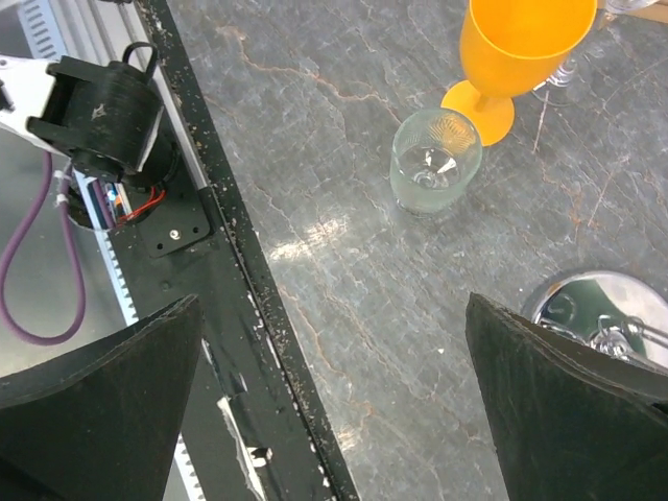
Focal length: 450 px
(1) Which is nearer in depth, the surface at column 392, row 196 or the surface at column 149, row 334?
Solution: The surface at column 149, row 334
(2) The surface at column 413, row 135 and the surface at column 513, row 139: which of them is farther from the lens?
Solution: The surface at column 513, row 139
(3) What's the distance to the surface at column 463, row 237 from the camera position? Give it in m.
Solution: 0.44m
